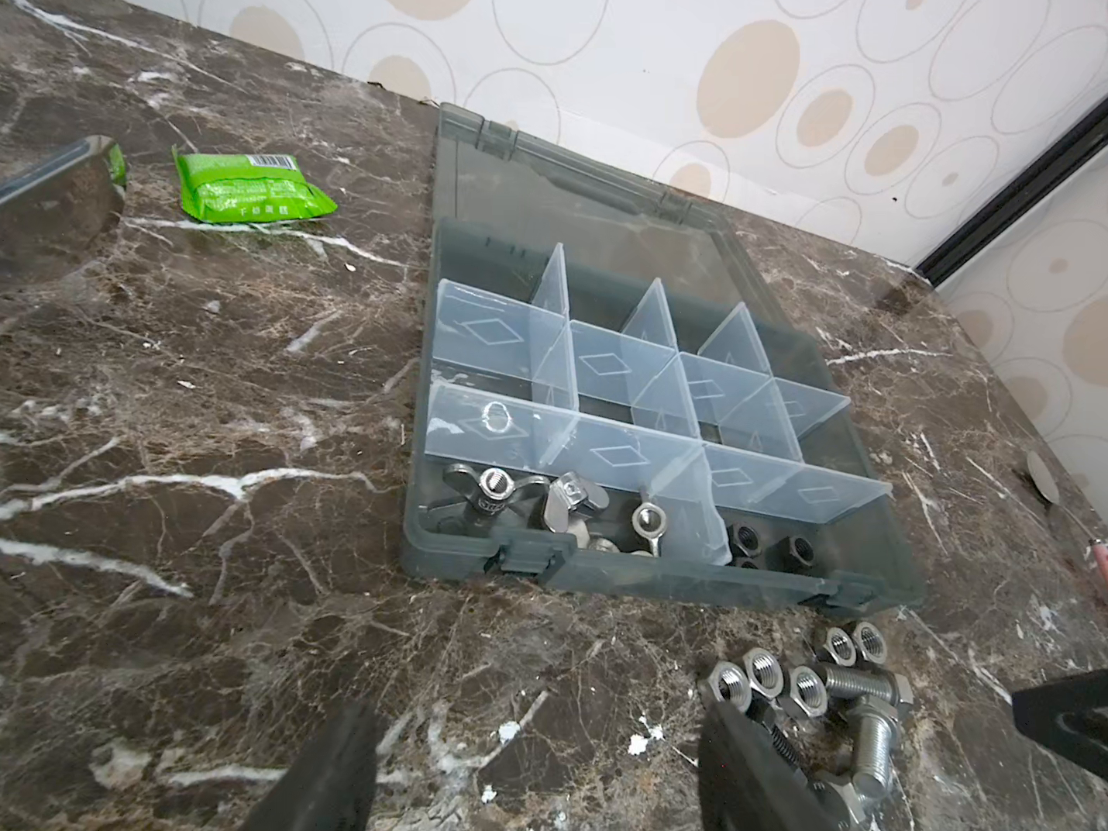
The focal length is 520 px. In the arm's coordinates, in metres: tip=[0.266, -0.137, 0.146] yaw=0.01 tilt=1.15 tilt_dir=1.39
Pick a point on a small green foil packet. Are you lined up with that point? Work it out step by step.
Small green foil packet: pixel (233, 188)
Going straight down, the gripper lands at: (392, 803)
Gap right in the image ≈ -0.137 m
Gap up in the image ≈ 0.276 m
Image right, in the arm's axes = (cos(yaw), sin(yaw)) = (cos(0.01), sin(0.01)) = (1.000, 0.010)
Image up, in the arm's axes = (-sin(yaw), cos(yaw)) = (-0.010, 1.000)
Move = gap right × image right + gap up × image up = -0.137 × (1.000, 0.010) + 0.276 × (-0.010, 1.000) = (-0.140, 0.275) m
Goal = tip + move = (0.266, -0.137) + (-0.140, 0.275) = (0.126, 0.138) m
Length of the move = √((-0.140)² + 0.275²) = 0.309 m
Lined up (within 0.02 m)? 0.309 ≥ 0.02, so no
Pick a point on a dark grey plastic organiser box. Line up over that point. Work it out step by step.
Dark grey plastic organiser box: pixel (615, 356)
Going straight down, the gripper lands at: (392, 803)
Gap right in the image ≈ 0.093 m
Gap up in the image ≈ 0.210 m
Image right, in the arm's axes = (cos(yaw), sin(yaw)) = (cos(0.01), sin(0.01)) = (1.000, 0.010)
Image up, in the arm's axes = (-sin(yaw), cos(yaw)) = (-0.010, 1.000)
Move = gap right × image right + gap up × image up = 0.093 × (1.000, 0.010) + 0.210 × (-0.010, 1.000) = (0.091, 0.211) m
Goal = tip + move = (0.266, -0.137) + (0.091, 0.211) = (0.357, 0.074) m
Length of the move = √(0.091² + 0.211²) = 0.230 m
Lined up before the move (within 0.02 m)? 0.230 ≥ 0.02, so no
